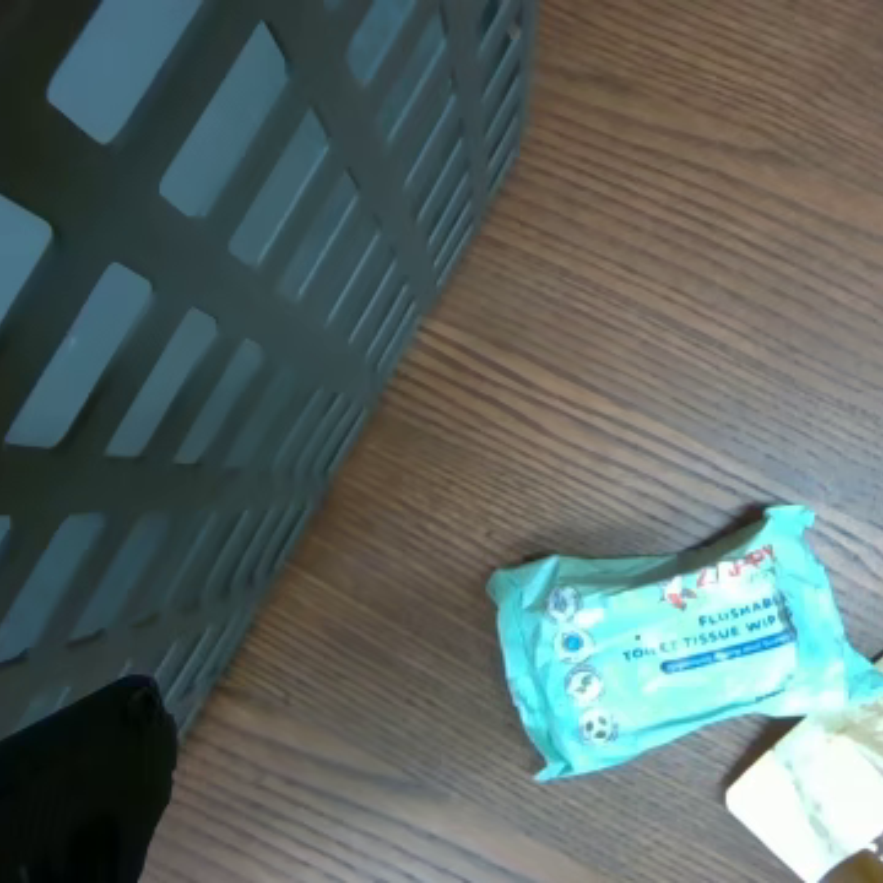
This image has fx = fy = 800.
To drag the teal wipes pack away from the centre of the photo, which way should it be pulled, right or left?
Right.
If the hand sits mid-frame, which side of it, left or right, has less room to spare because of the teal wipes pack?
Right.
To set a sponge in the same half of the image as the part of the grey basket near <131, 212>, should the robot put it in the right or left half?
Left.
